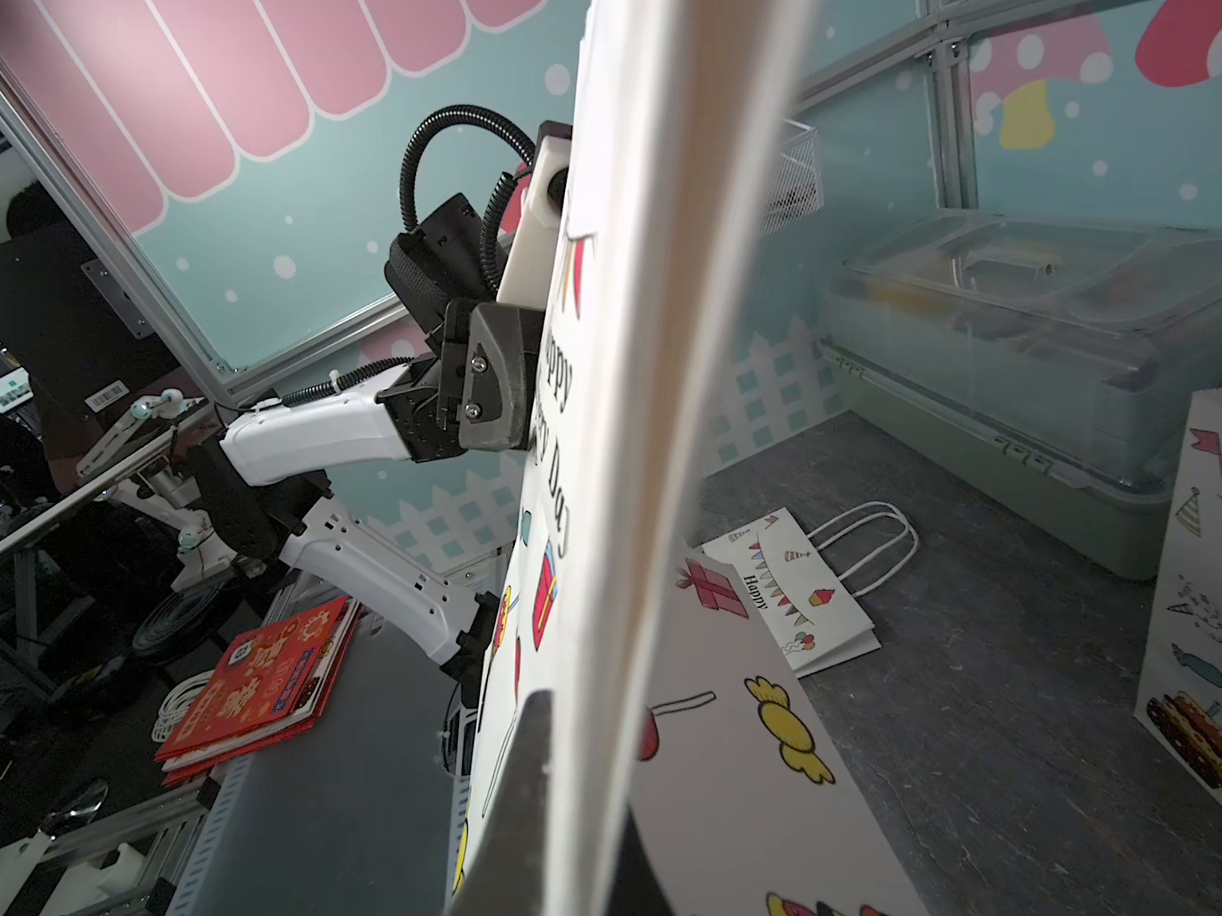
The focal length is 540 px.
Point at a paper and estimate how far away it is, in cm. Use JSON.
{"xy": [812, 613], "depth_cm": 55.8}
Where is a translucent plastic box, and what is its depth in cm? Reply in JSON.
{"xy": [1061, 327], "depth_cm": 44.5}
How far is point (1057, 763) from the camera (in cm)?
39.5
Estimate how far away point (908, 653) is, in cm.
49.9
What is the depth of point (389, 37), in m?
0.616
